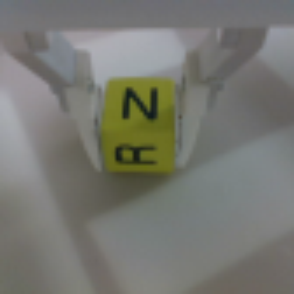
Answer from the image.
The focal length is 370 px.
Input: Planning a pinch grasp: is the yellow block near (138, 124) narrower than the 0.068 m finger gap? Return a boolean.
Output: true
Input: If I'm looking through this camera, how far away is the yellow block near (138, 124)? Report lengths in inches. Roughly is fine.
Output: about 6 in
